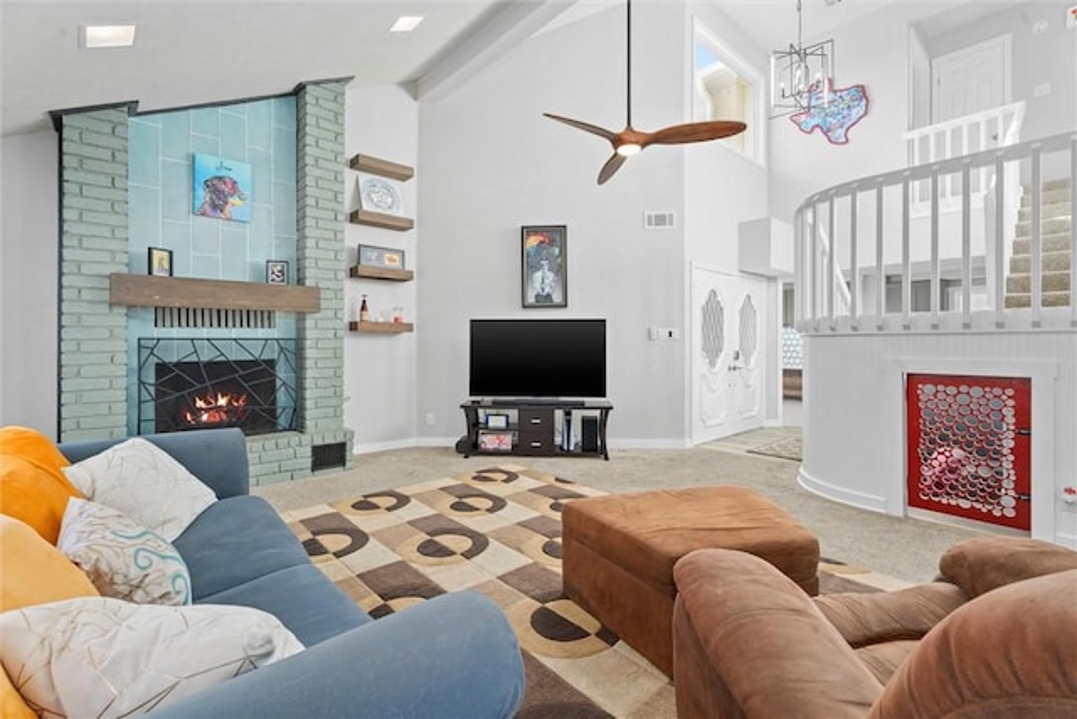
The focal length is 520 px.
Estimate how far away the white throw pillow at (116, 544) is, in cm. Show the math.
Edges: (61, 523), (191, 600)
Physical span: about 34.8 cm
Span in pixels = sqrt((191 - 61)^2 + (600 - 523)^2) = 151 px
Distance = focal length * physical span / span in pixels = 520 * 34.8 / 151 = 119.8 cm
